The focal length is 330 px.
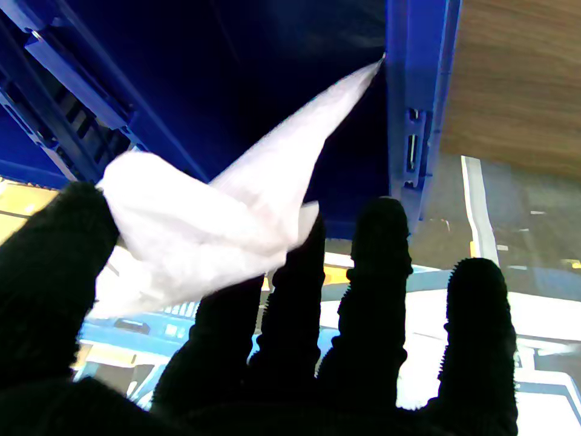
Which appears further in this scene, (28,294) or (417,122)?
(417,122)

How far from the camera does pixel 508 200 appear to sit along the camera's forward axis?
40.2 cm

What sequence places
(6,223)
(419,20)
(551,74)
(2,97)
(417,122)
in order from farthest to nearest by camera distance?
(6,223) → (551,74) → (2,97) → (417,122) → (419,20)

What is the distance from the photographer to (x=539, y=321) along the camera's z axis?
32.1 centimetres

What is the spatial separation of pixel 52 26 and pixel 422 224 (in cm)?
36.2

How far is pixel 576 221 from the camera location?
1.287 ft

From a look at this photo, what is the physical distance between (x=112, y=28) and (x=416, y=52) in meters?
0.169

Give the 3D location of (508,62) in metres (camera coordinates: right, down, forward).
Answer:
(0.185, -0.132, 0.285)

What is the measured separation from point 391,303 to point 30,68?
0.961 feet

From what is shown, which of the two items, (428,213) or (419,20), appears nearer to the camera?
(419,20)

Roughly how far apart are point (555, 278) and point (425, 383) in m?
0.200

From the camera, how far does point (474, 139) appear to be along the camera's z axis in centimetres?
37.0

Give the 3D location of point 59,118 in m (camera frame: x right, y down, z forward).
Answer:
(-0.204, -0.087, 0.287)

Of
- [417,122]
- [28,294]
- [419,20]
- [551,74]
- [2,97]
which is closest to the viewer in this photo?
[28,294]

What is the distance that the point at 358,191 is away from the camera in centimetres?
34.3

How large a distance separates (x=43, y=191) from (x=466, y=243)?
1.608 feet

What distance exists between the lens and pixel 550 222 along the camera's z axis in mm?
390

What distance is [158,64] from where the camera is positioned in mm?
232

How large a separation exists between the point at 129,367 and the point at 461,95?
39.5 centimetres

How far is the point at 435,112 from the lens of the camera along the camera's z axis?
16.5 centimetres

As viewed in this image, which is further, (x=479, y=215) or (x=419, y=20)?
(x=479, y=215)

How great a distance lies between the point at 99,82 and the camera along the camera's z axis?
8.06 inches

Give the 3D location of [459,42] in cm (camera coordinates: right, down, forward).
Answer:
(14.0, -14.6, 27.8)
